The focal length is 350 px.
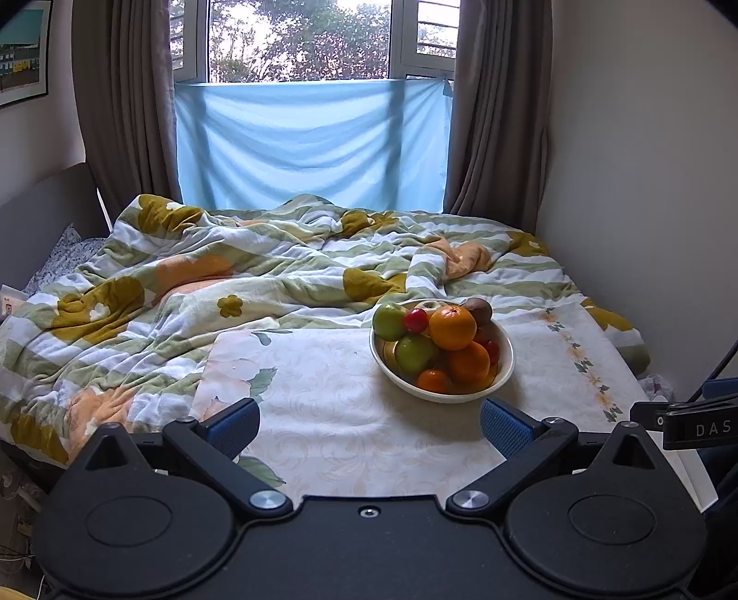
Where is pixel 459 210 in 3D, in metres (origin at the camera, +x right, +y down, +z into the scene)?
(0.403, -0.509, 1.463)

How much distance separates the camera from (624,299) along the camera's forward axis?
34.68 inches

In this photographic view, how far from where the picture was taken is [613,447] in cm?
7.1

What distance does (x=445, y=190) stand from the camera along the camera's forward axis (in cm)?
146.9

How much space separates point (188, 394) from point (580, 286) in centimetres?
128.3

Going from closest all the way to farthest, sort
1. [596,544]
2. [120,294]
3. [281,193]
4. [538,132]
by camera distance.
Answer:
[596,544] < [120,294] < [538,132] < [281,193]

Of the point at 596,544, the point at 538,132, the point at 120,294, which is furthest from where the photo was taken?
the point at 538,132

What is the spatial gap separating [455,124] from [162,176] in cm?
126.2

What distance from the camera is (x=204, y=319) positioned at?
0.738 meters

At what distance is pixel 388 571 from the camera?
44 mm

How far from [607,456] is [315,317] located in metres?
0.753

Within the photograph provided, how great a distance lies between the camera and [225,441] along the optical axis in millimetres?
110

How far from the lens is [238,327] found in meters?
0.750

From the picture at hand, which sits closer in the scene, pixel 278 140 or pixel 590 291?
pixel 590 291

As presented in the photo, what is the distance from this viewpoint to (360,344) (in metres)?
0.470

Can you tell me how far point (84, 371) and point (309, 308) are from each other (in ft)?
1.943

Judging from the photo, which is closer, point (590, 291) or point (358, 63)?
point (590, 291)

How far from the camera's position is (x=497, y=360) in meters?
0.432

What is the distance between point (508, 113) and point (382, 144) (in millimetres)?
579

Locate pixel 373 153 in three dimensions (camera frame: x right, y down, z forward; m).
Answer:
(0.018, -0.760, 1.415)

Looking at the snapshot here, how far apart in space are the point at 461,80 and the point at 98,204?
166.0cm

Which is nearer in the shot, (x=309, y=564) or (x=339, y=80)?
(x=309, y=564)

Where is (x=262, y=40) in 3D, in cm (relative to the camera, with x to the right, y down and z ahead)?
(-45.9, -121.2, 104.8)
